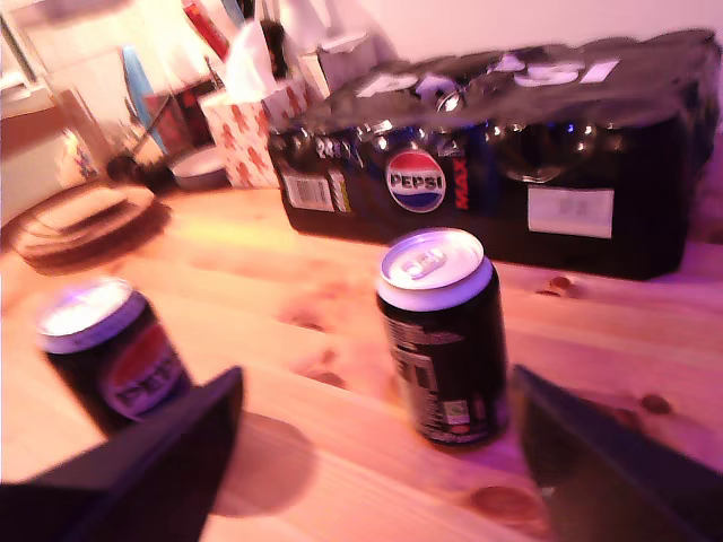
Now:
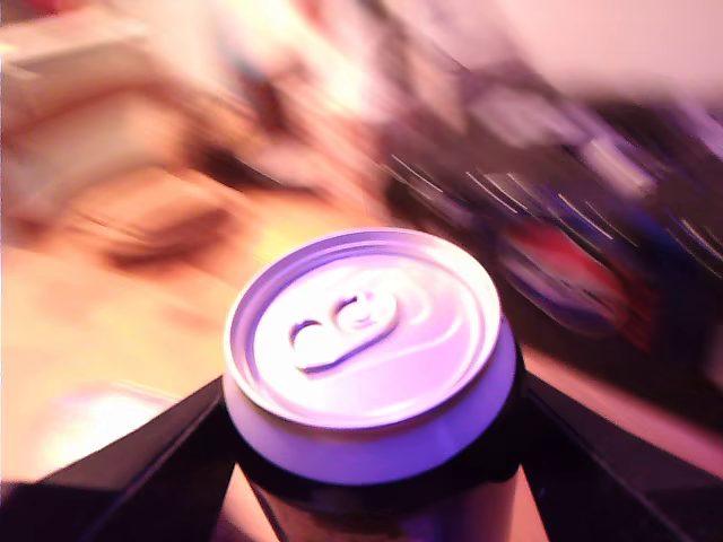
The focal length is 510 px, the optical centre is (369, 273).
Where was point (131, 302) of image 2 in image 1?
[59, 289]
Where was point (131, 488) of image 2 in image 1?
on the gripper
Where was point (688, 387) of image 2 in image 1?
[501, 228]
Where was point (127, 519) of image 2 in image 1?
on the gripper
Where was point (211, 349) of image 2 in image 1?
hidden
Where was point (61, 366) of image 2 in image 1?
[6, 347]
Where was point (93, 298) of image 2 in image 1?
[21, 296]
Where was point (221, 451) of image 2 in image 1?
on the gripper
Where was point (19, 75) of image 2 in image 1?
out of view
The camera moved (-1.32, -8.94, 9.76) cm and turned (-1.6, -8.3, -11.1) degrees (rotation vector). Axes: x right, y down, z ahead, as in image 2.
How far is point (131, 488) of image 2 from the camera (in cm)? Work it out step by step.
In image 1: it moves with the camera, so can't triangulate
Depth by eye ≈ 7.8 cm
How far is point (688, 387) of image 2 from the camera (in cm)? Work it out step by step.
In image 1: (501, 228)
Lens distortion: small
With the camera's turn undone = (501, 228) rotated by (1.6, 8.3, 11.1) degrees = (592, 246)
Shift in y = 246 - 387 = -141 px
Pixels from centre = 246 - 273 = -27 px
Depth = (focal length × move down - pixels from centre × move ahead) / shift = (510 × (-8.94) - (-27) × 9.76) / (-141) = (-4559.4 - (-263.52)) / (-141) = -4295.88 / (-141) = 30.5 cm
